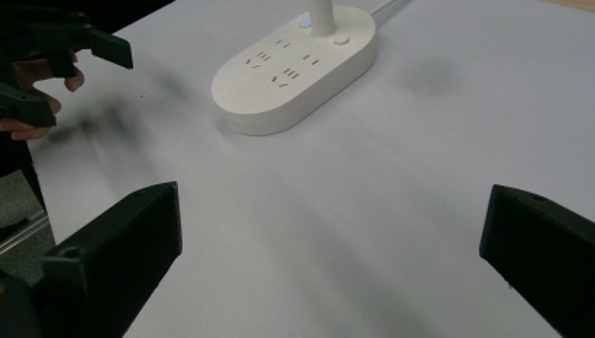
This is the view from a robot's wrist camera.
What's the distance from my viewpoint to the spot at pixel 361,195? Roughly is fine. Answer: That's 235 mm.
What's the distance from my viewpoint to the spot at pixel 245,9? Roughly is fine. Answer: That's 437 mm.
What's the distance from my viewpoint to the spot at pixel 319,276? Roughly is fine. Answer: That's 207 mm.
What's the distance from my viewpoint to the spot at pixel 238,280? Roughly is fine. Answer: That's 217 mm.
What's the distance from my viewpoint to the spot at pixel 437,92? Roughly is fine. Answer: That's 276 mm.
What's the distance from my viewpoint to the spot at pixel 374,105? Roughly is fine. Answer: That's 283 mm.
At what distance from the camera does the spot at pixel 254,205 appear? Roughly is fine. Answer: Its depth is about 250 mm.
